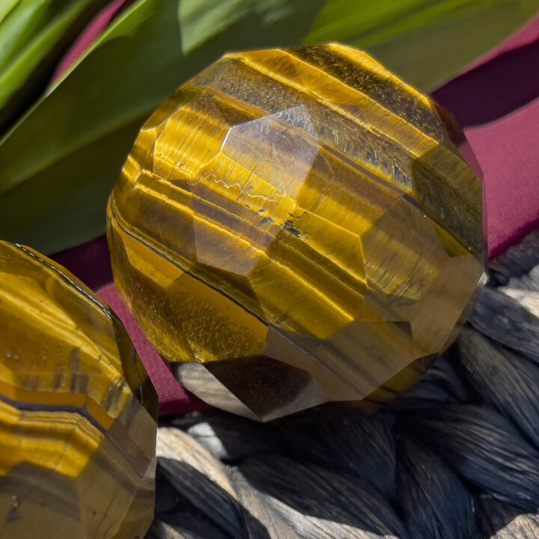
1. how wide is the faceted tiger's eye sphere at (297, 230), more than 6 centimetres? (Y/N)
N
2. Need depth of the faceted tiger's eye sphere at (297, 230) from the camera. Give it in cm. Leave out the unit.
14.4
